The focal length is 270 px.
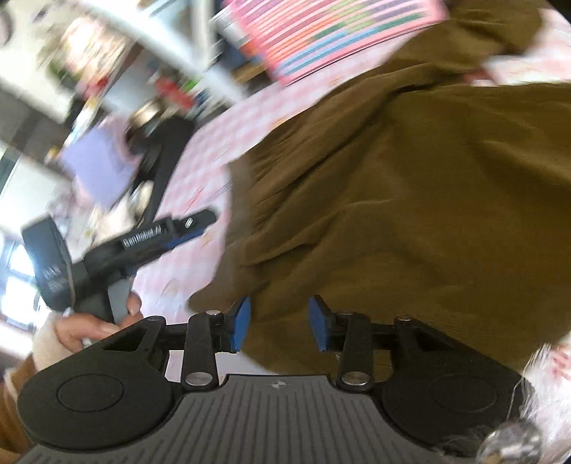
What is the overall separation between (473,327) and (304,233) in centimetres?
16.2

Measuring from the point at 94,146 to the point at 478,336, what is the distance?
80.1 centimetres

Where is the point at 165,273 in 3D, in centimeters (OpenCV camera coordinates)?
(-19.7, 6.2, 43.9)

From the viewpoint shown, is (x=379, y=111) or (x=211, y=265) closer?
(x=379, y=111)

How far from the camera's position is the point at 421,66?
0.646 feet

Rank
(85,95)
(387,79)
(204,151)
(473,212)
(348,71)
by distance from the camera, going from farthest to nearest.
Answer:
(85,95) → (204,151) → (348,71) → (387,79) → (473,212)

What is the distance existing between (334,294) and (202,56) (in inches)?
19.44

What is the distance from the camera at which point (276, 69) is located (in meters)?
0.404

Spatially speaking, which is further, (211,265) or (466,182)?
(211,265)

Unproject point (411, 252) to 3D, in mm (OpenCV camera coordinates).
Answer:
(95, 10, 171)

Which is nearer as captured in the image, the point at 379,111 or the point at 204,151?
the point at 379,111

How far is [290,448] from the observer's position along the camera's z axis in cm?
3.7

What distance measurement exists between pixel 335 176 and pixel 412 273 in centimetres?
11.5

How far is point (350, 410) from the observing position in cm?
4.5

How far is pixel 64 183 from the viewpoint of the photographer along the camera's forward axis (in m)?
1.895

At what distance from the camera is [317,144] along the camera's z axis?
24.3cm

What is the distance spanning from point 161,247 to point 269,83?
0.446 meters

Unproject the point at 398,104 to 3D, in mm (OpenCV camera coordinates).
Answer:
(111, -122, 203)

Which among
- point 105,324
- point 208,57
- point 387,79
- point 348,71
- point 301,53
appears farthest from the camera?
point 208,57

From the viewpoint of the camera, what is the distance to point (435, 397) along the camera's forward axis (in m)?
0.044

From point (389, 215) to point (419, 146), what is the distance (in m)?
0.064

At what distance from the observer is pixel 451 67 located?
190 mm

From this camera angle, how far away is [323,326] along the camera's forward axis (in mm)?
96
